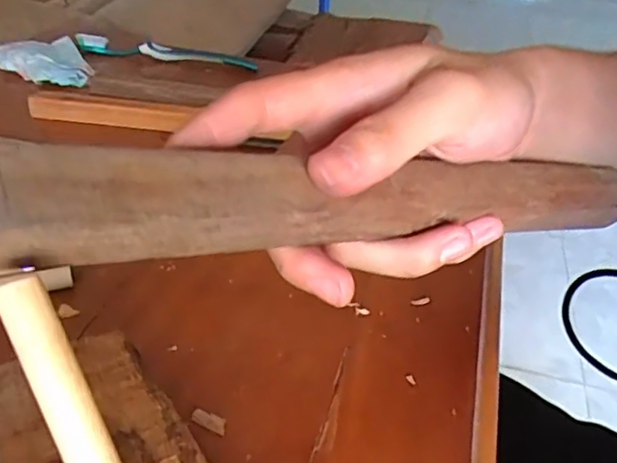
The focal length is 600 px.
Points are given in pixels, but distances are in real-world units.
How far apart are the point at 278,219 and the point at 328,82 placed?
6.5 cm

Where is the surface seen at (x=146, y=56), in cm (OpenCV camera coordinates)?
(-17.0, -18.3, 62.2)

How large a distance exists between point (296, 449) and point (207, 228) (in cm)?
13.6

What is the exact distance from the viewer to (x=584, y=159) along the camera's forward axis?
0.314 metres

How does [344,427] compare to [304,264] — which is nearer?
[304,264]

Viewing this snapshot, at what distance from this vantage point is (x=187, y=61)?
60.9cm

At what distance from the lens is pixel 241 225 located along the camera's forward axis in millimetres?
178

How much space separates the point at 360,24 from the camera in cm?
144.3

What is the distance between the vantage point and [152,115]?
48.6 centimetres

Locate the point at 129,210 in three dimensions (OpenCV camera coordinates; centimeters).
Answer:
(-4.7, -0.6, 15.8)

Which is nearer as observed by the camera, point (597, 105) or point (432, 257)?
point (432, 257)

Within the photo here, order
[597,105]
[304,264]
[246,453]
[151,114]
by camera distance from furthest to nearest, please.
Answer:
[151,114] → [597,105] → [246,453] → [304,264]

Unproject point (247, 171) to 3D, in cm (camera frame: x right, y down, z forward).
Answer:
(-1.9, -1.9, 18.6)

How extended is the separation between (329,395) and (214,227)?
0.147 m

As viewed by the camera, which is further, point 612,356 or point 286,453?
point 612,356

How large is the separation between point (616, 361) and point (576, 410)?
0.540 ft

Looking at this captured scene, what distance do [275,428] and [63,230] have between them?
161 mm

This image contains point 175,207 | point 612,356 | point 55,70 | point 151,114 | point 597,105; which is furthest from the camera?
point 612,356

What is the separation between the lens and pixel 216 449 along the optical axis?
0.260 metres

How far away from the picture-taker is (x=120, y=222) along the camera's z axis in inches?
6.11

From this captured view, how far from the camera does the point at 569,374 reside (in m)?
1.227

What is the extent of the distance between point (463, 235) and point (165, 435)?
0.133m

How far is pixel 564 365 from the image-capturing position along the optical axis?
1297mm
